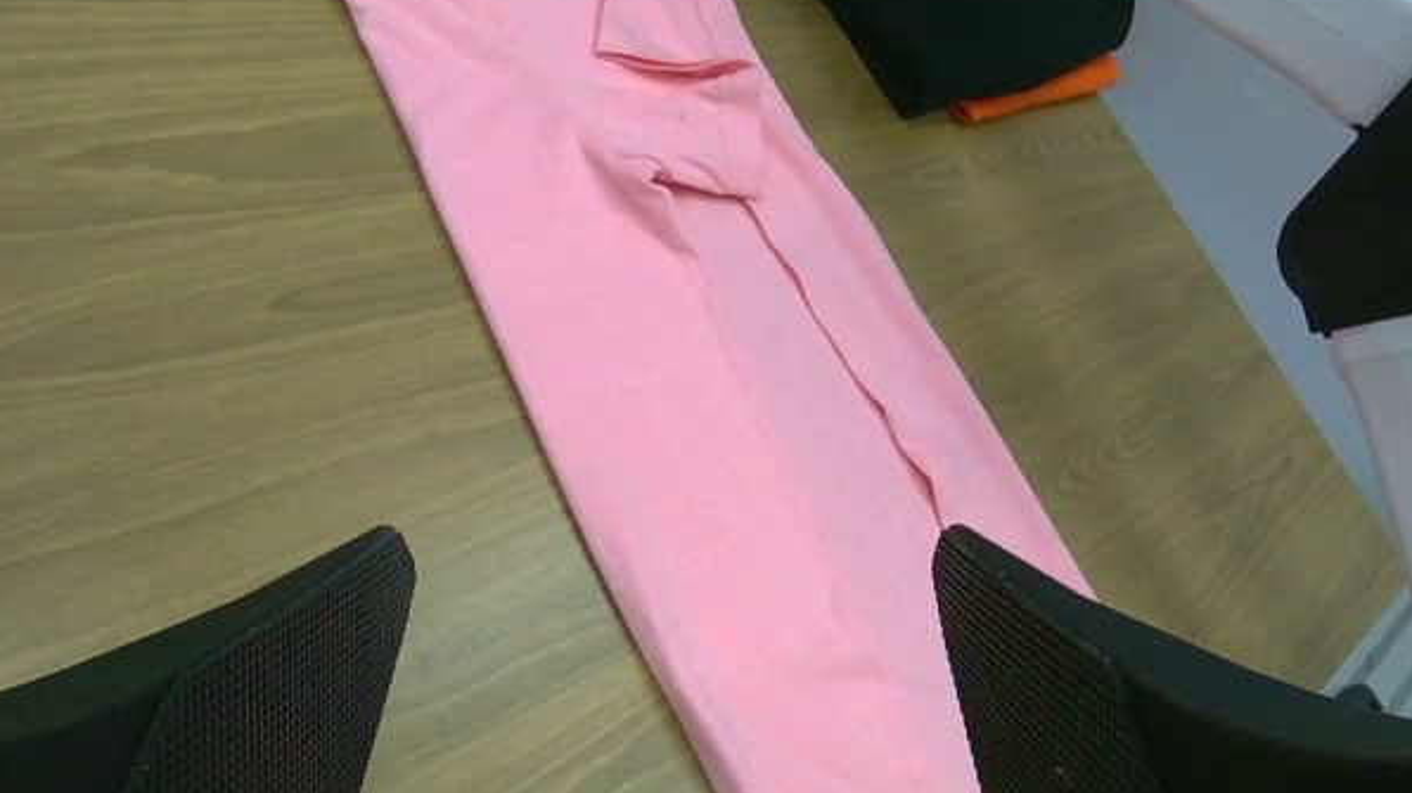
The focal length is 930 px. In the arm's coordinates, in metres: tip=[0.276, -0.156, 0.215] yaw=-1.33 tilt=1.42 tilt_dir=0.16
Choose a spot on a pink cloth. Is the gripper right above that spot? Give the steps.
Pink cloth: pixel (764, 432)
Going straight down, the gripper lands at: (403, 749)
Gap right in the image ≈ 0.143 m
Gap up in the image ≈ 0.155 m
Image right, in the arm's axes = (cos(yaw), sin(yaw)) = (cos(-1.33), sin(-1.33)) = (0.238, -0.971)
Image up, in the arm's axes = (-sin(yaw), cos(yaw)) = (0.971, 0.238)
Move = gap right · image right + gap up · image up = 0.143 · (0.238, -0.971) + 0.155 · (0.971, 0.238) = (0.185, -0.102) m
New position = tip + move = (0.276, -0.156) + (0.185, -0.102) = (0.461, -0.258) m
Distance to move = √(0.185² + (-0.102)²) = 0.211 m
Lined up (within 0.02 m)? 0.211 ≥ 0.02, so no
